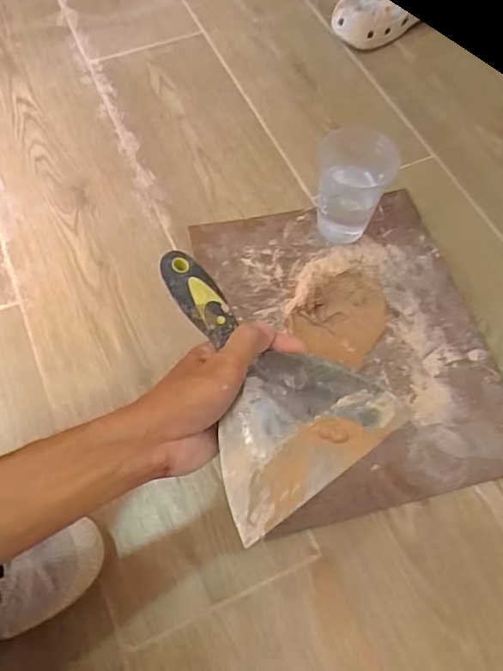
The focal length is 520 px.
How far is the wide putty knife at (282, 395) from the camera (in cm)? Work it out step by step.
Opposite edges: (160, 259), (335, 480)
Physical size across the view ≈ 20.1 cm
Size in the image = √((335 - 160)² + (480 - 259)²) = 282 px
Distance from the camera = focal length · physical size / size in the image = 520 · 20.1 / 282 = 37.1 cm
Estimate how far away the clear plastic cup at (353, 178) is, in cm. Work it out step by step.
Opposite edges: (353, 126), (353, 243)
Physical size across the view ≈ 14.7 cm
Size in the image = 243 - 126 = 117 px
Distance from the camera = focal length · physical size / size in the image = 520 · 14.7 / 117 = 65.3 cm
